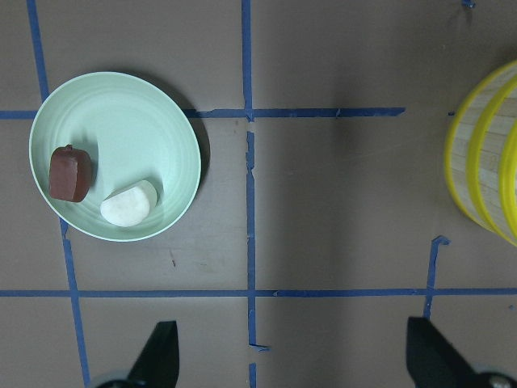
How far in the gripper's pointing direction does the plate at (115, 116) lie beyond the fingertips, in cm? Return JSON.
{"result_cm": 29.6}

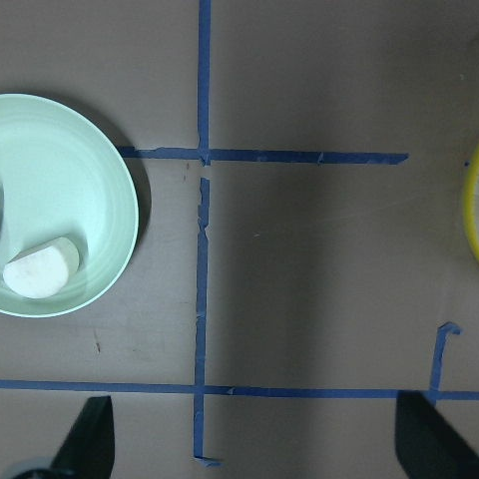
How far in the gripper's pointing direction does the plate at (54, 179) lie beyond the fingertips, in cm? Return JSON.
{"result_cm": 27.1}

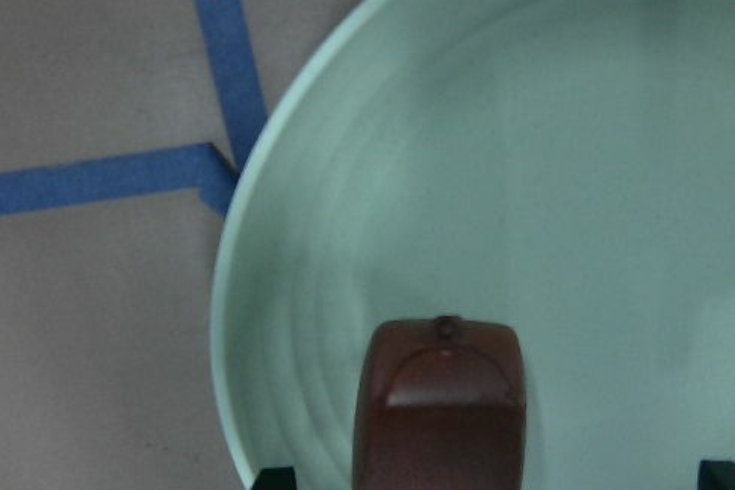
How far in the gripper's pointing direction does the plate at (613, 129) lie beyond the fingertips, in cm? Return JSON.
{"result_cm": 1.0}

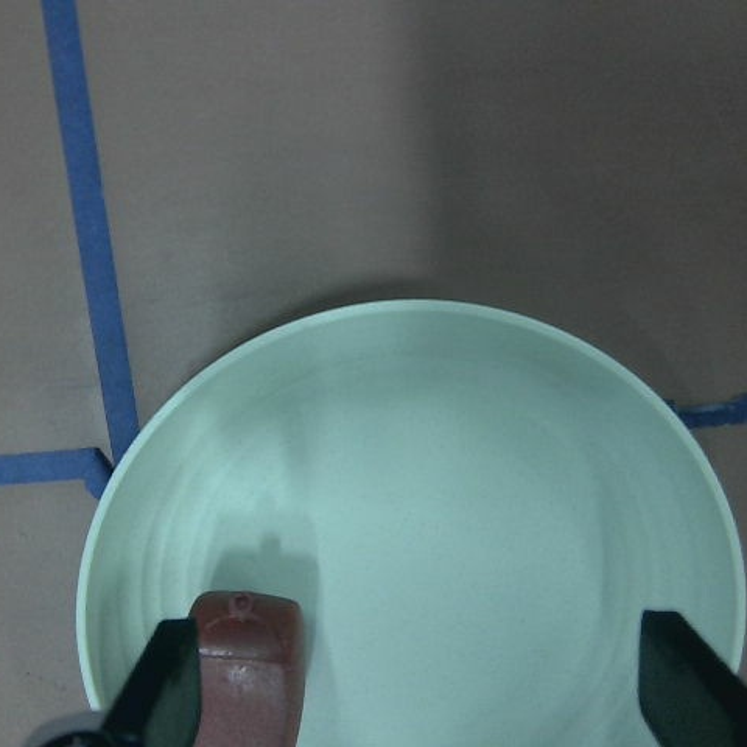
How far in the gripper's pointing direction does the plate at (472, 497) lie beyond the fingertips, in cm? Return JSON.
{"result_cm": 7.2}

